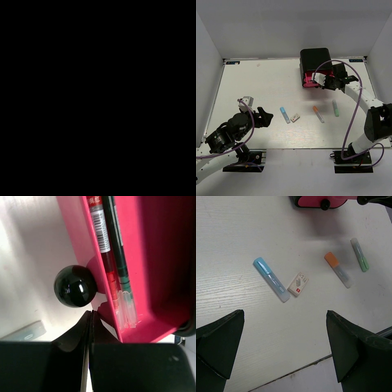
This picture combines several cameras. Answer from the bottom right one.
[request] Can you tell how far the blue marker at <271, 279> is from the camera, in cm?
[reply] Roughly 37 cm from the viewpoint.
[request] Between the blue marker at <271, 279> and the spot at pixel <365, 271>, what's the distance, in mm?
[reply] It's about 337 mm.
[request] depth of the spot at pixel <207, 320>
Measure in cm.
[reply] Roughly 30 cm from the viewpoint.
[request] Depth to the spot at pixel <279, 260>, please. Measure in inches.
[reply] I'd estimate 16 in.
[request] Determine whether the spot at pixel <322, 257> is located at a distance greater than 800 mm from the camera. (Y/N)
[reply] N
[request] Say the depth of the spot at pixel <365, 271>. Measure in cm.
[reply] Its depth is about 54 cm.
